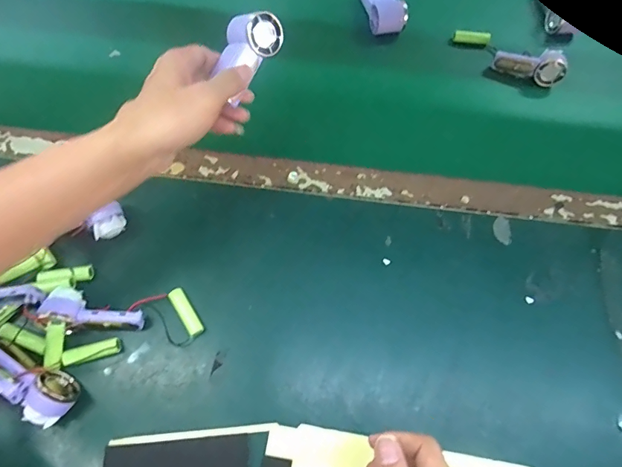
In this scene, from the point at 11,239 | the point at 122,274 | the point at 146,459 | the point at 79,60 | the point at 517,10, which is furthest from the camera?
the point at 517,10

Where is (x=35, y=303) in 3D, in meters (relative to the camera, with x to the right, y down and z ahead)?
(-0.261, 0.066, 0.400)

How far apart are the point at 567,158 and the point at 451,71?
0.21 meters

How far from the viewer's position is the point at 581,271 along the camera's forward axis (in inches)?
18.80

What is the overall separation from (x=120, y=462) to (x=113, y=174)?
0.822 feet

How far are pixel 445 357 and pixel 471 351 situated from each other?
0.03 m

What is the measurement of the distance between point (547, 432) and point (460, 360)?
100 mm

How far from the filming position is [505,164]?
639 mm

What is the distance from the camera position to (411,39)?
2.014 ft

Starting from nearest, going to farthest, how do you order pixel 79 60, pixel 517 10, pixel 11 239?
pixel 11 239 → pixel 79 60 → pixel 517 10

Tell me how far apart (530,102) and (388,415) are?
469mm

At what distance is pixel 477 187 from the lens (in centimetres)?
50.9

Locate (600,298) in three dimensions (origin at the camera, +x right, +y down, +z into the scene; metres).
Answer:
(0.321, 0.072, 0.468)

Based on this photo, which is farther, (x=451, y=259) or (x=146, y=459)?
(x=451, y=259)

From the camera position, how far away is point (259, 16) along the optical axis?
395 millimetres

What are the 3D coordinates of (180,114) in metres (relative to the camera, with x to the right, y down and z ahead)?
(-0.104, -0.095, 0.337)

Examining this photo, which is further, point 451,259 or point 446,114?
point 446,114

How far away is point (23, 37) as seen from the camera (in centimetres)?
58.6

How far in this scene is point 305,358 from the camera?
16.47 inches

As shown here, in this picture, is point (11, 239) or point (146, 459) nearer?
point (11, 239)

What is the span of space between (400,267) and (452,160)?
27.1 centimetres

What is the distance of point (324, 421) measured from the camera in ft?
1.29

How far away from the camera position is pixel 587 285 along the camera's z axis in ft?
1.55
